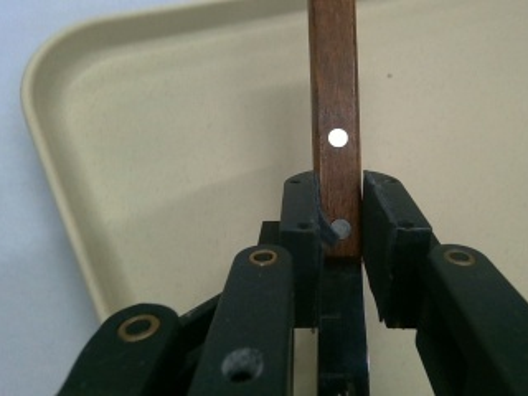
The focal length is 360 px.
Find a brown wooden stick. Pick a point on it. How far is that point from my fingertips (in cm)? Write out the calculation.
Where the fingertips would meet: at (335, 204), depth: about 11.2 cm
Brown wooden stick: at (335, 78), depth: about 10.0 cm
Ahead = object depth - fingertip depth = 10.0 - 11.2 = -1.2 cm
Right of the fingertips: about -0.1 cm
Down from the fingertips: about -3.5 cm
Straight-line distance = sqrt(ahead^2 + right^2 + down^2) = sqrt((-1.2)^2 + (-0.1)^2 + (-3.5)^2) = 3.7 cm
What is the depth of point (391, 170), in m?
0.154
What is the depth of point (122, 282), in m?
0.111
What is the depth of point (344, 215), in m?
0.099
